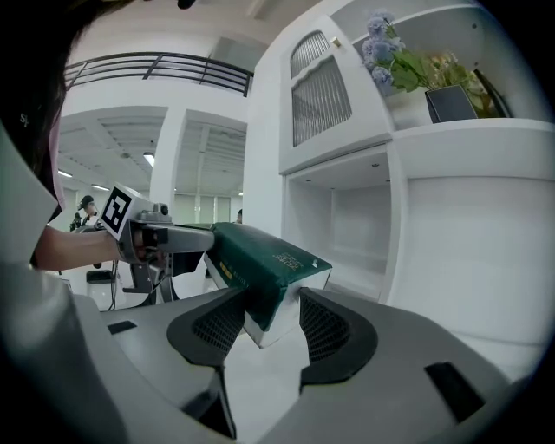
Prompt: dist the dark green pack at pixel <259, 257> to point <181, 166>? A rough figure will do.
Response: Roughly 395 cm in a straight line.

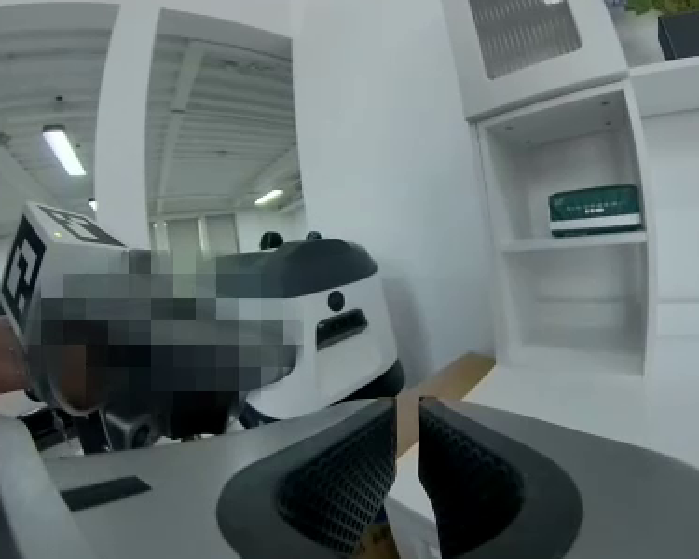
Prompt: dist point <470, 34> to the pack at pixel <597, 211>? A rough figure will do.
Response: Roughly 42 cm in a straight line.

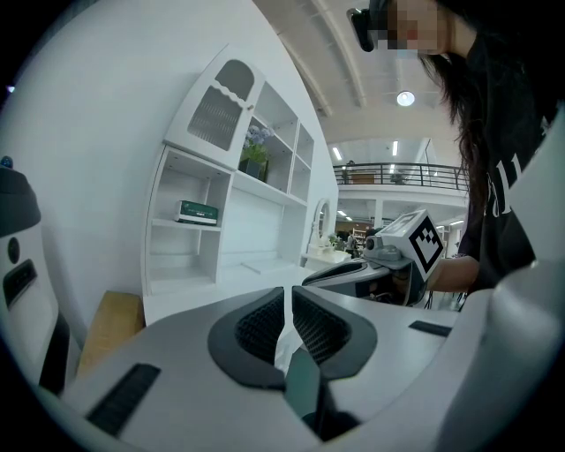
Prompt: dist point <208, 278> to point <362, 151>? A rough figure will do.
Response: Roughly 612 cm in a straight line.

